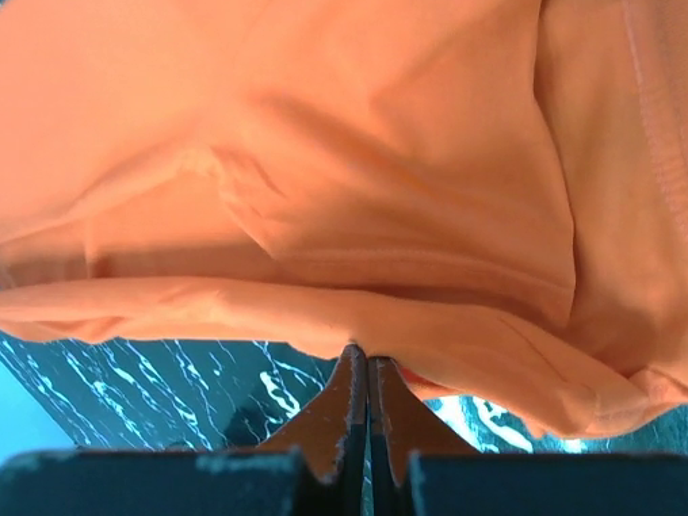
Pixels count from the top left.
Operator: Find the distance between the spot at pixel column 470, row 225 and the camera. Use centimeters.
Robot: 20.3 cm
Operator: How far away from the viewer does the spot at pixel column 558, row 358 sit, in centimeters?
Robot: 18.2 cm
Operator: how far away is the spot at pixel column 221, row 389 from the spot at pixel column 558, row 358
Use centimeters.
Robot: 31.7 cm
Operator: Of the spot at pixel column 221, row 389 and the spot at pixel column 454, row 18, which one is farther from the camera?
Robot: the spot at pixel column 221, row 389
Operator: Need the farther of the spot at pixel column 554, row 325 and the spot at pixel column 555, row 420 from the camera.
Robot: the spot at pixel column 554, row 325
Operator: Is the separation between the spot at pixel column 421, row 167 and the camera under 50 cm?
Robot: yes
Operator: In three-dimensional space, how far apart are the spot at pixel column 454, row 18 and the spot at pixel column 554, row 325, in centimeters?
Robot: 11.9 cm
